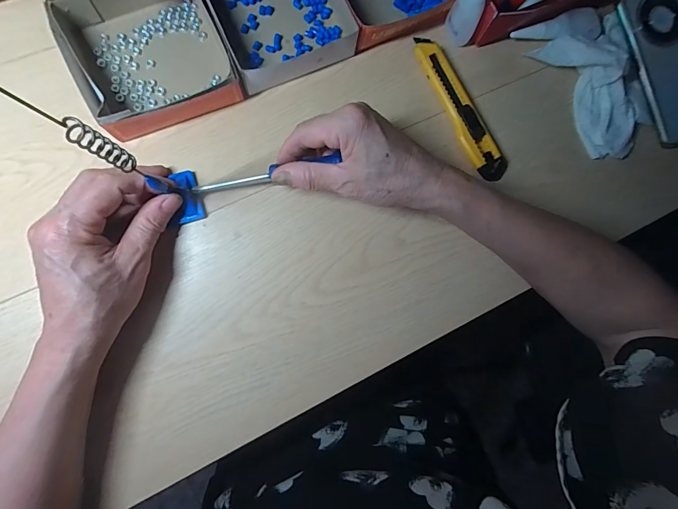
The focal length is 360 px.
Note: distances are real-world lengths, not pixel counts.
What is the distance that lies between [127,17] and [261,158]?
0.175m

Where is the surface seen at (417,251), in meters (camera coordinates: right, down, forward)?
(0.076, -0.003, 0.337)

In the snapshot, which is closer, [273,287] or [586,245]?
[586,245]

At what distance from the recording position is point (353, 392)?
0.447 meters

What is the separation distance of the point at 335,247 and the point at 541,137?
240mm

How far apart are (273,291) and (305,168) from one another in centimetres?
11.4

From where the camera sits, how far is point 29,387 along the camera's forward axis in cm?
25.5

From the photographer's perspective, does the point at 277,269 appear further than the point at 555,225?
Yes

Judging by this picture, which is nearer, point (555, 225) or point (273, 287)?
point (555, 225)

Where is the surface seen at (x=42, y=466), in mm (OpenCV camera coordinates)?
(-195, 140, 250)

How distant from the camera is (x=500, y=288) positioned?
0.339 metres

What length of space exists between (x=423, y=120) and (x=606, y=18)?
0.769ft

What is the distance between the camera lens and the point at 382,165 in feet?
0.859

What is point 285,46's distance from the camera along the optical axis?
0.344 m

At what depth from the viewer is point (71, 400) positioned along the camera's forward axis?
261 millimetres

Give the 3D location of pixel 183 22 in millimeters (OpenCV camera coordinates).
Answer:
(-145, -218, 337)

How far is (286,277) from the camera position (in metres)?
0.327

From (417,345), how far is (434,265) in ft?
0.253

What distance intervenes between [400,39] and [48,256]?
349 mm

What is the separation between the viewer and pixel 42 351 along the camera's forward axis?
0.844 feet

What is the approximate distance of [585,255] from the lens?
0.860ft
